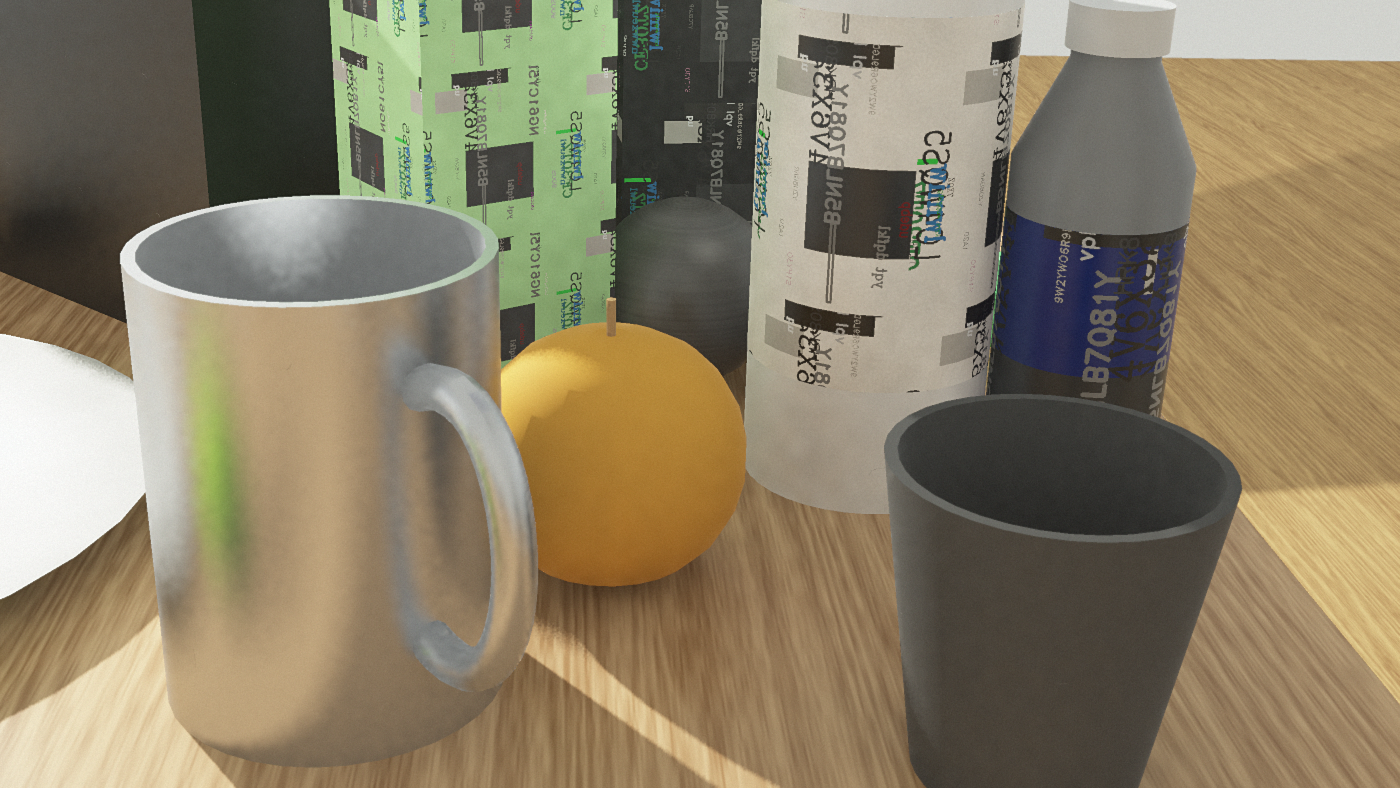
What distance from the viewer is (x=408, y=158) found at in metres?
0.51

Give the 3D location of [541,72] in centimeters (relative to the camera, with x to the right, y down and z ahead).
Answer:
(-4.9, -10.0, 51.9)

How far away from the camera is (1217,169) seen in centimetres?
392.3

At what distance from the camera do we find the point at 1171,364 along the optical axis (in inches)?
107.35

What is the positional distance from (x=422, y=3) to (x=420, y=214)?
10.7 cm

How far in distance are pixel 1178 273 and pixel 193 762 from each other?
0.30 m

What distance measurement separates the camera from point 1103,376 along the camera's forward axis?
0.49 meters

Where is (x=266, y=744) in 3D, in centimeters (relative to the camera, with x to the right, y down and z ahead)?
(-9.9, 8.0, 37.9)

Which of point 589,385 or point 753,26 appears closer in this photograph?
point 589,385

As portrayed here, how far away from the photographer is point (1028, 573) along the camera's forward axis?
33.2 centimetres

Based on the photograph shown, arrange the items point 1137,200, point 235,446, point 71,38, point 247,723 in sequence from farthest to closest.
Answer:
point 71,38, point 1137,200, point 247,723, point 235,446

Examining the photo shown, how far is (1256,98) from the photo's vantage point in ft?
15.35

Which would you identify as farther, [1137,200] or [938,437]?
[1137,200]

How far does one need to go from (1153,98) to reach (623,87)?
8.73 inches

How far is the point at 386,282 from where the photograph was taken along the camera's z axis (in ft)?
1.37

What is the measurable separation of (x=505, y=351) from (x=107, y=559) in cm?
14.2

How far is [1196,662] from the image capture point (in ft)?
1.42

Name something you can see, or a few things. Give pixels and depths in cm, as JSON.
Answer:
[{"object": "ball", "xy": [687, 275], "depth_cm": 56.0}, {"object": "mug", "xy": [328, 474], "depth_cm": 35.3}]
